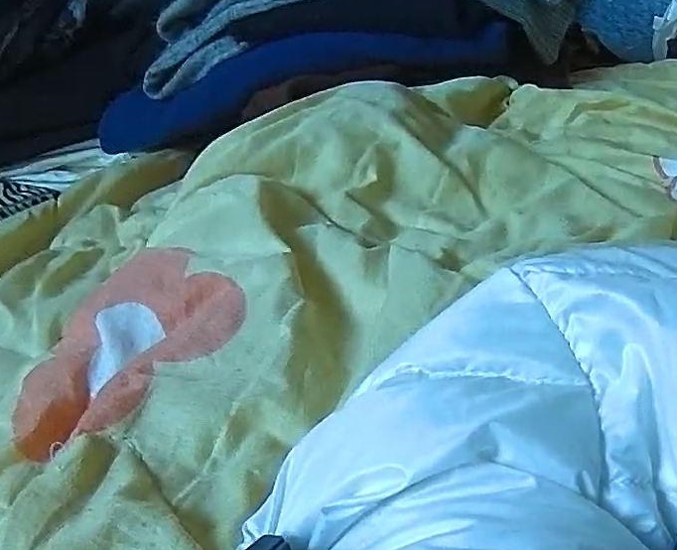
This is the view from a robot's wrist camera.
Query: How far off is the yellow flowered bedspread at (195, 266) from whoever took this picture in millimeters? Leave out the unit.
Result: 245
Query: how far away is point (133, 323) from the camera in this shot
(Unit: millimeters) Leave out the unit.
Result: 234
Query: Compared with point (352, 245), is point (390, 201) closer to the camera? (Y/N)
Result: N
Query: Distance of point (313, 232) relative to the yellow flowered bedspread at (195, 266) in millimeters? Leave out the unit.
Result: 41
